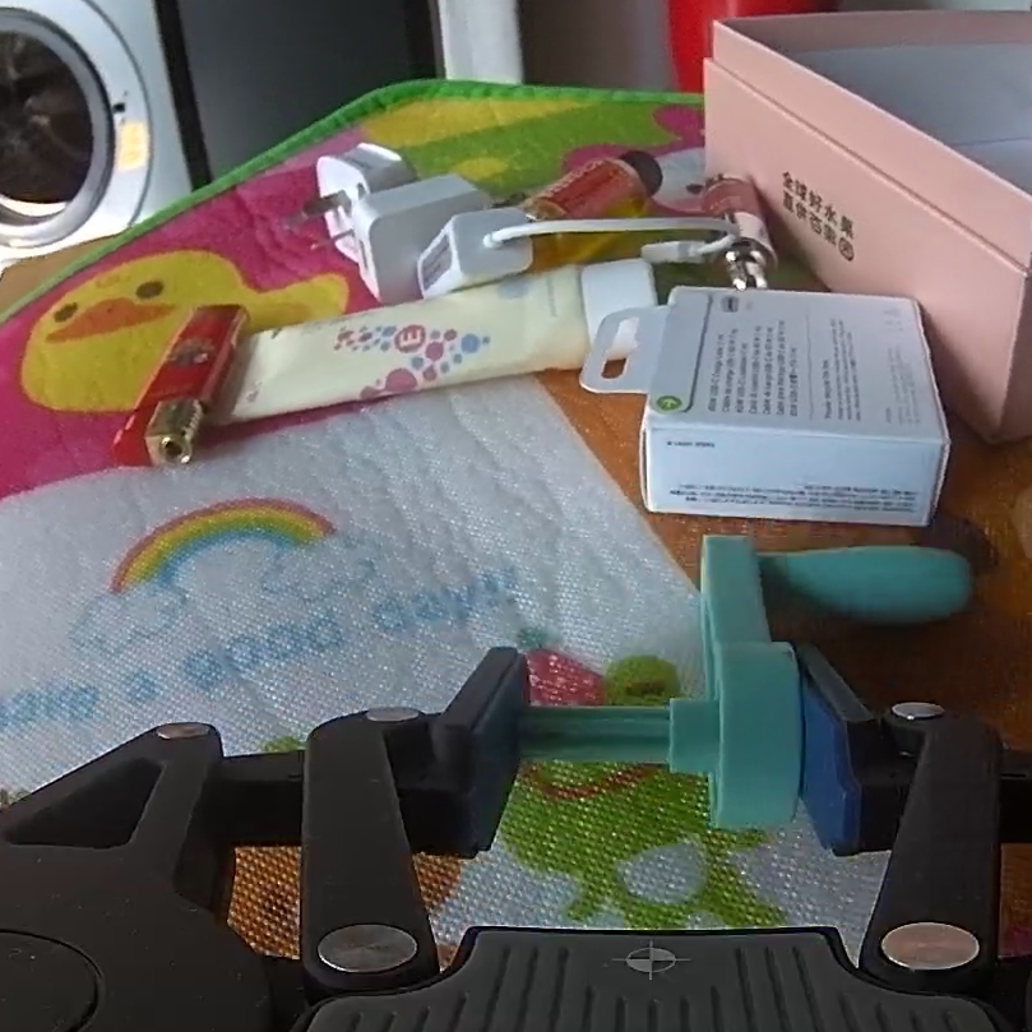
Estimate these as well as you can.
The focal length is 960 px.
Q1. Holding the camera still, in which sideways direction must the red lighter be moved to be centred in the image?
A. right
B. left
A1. A. right

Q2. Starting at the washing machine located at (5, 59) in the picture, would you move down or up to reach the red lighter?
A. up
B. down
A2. B. down

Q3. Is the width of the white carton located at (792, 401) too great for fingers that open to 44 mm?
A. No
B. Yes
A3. B. Yes

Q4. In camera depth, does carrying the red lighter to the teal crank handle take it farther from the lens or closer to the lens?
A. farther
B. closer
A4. B. closer

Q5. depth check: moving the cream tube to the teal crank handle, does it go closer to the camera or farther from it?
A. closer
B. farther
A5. A. closer

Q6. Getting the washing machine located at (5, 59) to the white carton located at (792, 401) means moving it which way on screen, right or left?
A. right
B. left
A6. A. right

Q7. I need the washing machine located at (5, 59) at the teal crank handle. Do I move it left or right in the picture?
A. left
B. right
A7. B. right

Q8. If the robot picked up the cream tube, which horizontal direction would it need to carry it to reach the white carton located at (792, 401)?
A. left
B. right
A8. B. right

